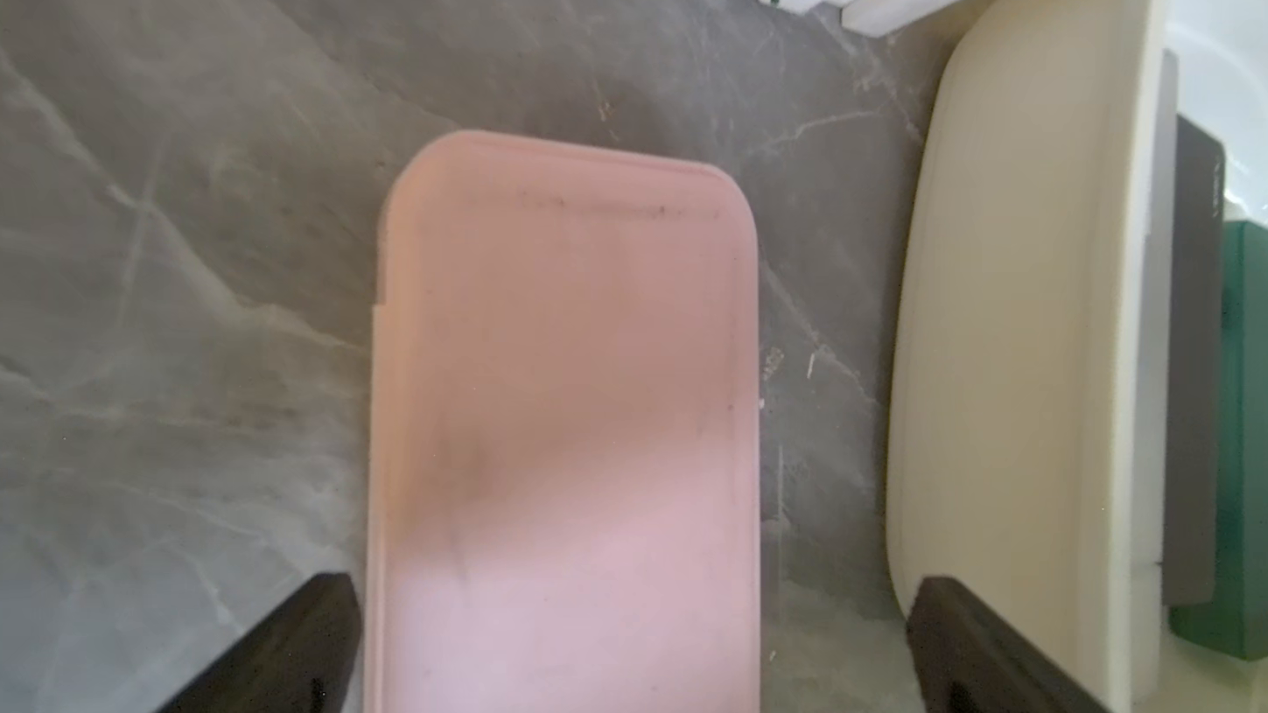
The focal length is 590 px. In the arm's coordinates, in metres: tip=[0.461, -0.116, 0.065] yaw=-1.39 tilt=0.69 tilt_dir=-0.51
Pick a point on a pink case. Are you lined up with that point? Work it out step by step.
Pink case: at (563, 477)
Going straight down, the gripper lands at: (558, 545)
Error right in the picture ≈ 0.000 m
Error up in the picture ≈ 0.013 m
Picture right, in the arm's axes = (cos(yaw), sin(yaw)) = (cos(-1.39), sin(-1.39)) = (0.180, -0.984)
Picture up, in the arm's axes = (-sin(yaw), cos(yaw)) = (0.984, 0.180)
Move = error right · picture right + error up · picture up = 0.000 · (0.180, -0.984) + 0.013 · (0.984, 0.180) = (0.013, 0.002) m
Goal = tip + move = (0.461, -0.116) + (0.013, 0.002) = (0.474, -0.114) m
Length of the move = √(0.013² + 0.002²) = 0.013 m
Lined up (within 0.02 m)? 0.013 < 0.02, so yes
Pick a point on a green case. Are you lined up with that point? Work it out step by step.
Green case: at (1245, 623)
Going straight down, the gripper lands at: (558, 545)
Error right in the picture ≈ 0.333 m
Error up in the picture ≈ -0.091 m
Picture right, in the arm's axes = (cos(yaw), sin(yaw)) = (cos(-1.39), sin(-1.39)) = (0.180, -0.984)
Picture up, in the arm's axes = (-sin(yaw), cos(yaw)) = (0.984, 0.180)
Move = error right · picture right + error up · picture up = 0.333 · (0.180, -0.984) + (-0.091) · (0.984, 0.180) = (-0.030, -0.344) m
Goal = tip + move = (0.461, -0.116) + (-0.030, -0.344) = (0.431, -0.460) m
Length of the move = √((-0.030)² + (-0.344)²) = 0.345 m
Lined up (within 0.02 m)? 0.345 ≥ 0.02, so no
